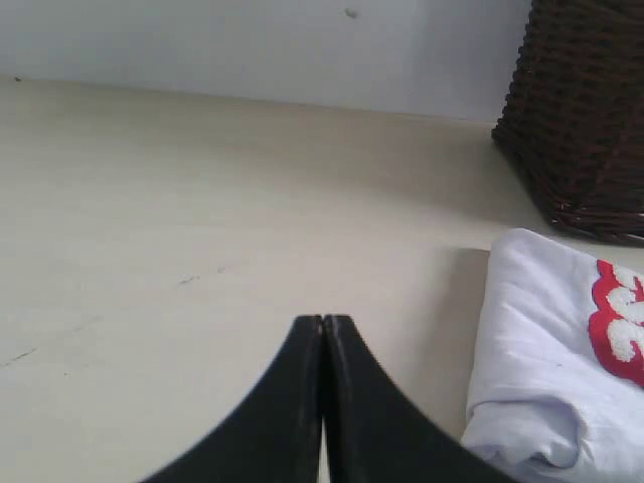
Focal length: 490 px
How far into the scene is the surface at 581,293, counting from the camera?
I'd estimate 36.5 centimetres.
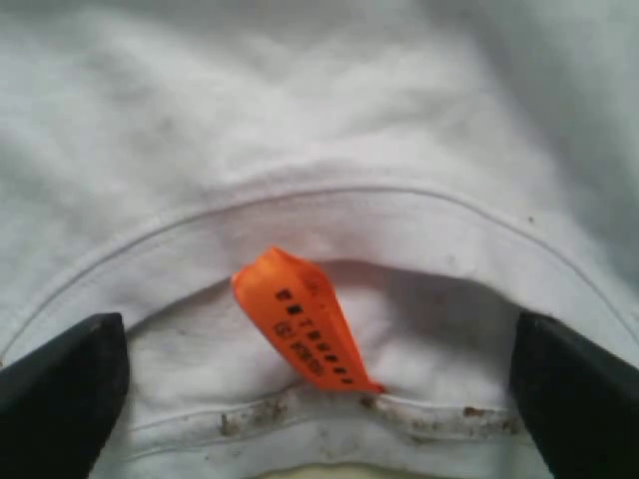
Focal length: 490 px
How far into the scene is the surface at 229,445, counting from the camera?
I'd estimate 12.3 centimetres.
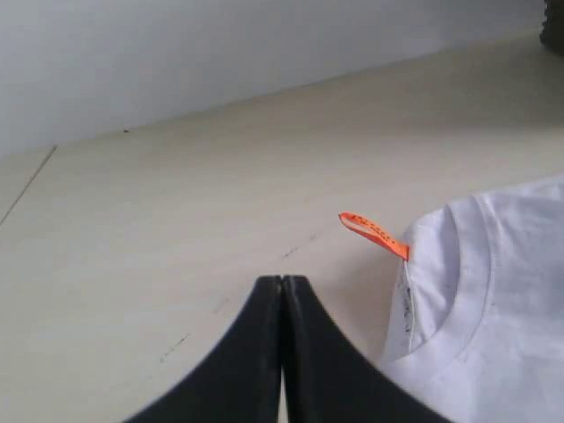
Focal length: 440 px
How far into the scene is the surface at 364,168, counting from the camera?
I'd estimate 45.9 centimetres.
